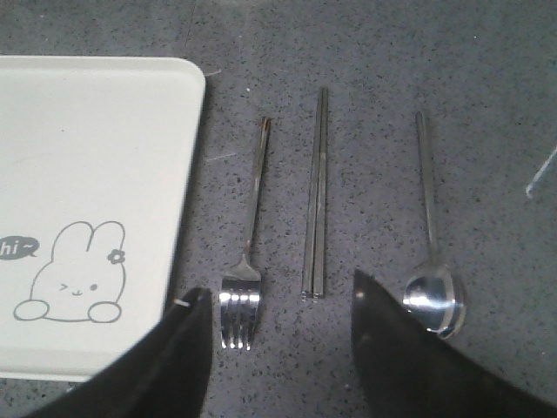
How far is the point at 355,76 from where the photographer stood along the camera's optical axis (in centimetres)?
38.1

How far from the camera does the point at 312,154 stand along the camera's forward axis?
0.334 m

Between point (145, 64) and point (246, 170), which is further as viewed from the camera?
point (145, 64)

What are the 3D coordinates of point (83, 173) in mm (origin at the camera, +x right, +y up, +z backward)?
(-146, 19, -329)

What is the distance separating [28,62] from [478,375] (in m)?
0.435

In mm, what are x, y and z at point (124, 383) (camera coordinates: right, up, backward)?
(-25, -30, -71)

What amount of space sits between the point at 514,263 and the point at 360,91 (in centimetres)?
18.2

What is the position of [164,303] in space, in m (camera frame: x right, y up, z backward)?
(-0.069, -0.065, -0.268)

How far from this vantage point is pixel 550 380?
24.4cm

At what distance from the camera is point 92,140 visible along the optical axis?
1.135 feet

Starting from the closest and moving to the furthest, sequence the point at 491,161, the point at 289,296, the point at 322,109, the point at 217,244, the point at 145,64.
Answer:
1. the point at 289,296
2. the point at 217,244
3. the point at 491,161
4. the point at 322,109
5. the point at 145,64

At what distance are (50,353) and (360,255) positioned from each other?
20.1 centimetres

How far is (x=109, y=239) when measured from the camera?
11.72 inches

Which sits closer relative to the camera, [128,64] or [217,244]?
[217,244]

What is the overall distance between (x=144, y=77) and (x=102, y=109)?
48 mm

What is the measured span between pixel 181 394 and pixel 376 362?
4.1 centimetres

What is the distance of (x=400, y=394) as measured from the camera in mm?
78

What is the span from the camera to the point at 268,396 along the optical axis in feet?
0.801

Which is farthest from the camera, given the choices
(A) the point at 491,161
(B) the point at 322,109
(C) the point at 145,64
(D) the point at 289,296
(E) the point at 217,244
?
(C) the point at 145,64

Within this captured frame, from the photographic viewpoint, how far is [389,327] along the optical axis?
0.088m

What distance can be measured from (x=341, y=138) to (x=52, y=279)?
0.759 feet

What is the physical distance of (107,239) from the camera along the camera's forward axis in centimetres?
29.8

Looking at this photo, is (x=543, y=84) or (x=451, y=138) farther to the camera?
(x=543, y=84)
